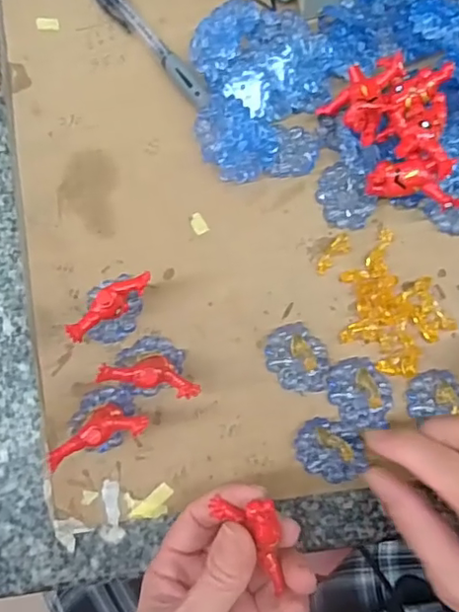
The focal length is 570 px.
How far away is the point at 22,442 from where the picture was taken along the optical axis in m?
0.325

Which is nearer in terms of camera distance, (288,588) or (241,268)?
(288,588)

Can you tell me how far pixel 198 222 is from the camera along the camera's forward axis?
13.08 inches

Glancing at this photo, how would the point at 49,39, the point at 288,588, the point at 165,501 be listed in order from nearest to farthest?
1. the point at 288,588
2. the point at 165,501
3. the point at 49,39

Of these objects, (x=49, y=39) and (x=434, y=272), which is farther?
(x=49, y=39)

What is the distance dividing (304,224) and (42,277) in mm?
155

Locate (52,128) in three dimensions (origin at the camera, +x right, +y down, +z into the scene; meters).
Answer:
(-0.108, -0.108, 0.343)

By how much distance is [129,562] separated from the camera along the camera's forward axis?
1.028ft

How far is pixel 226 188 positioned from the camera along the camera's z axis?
1.096 ft

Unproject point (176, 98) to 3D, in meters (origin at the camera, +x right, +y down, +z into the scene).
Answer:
(-0.032, -0.125, 0.342)

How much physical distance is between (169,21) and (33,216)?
146mm

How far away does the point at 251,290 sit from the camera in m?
0.325

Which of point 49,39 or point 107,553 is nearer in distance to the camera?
point 107,553

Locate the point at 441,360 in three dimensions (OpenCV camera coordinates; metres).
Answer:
(0.114, 0.029, 0.315)

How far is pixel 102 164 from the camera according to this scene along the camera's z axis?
33.9 cm

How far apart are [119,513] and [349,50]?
0.948ft

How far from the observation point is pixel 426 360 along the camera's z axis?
31.6 centimetres

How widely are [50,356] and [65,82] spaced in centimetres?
17.0

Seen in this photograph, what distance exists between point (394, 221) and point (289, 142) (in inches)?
2.94

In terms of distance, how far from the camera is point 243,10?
1.105 ft

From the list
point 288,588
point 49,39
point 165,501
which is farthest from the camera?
point 49,39

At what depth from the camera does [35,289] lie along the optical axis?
0.329 m

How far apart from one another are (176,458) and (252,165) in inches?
6.70
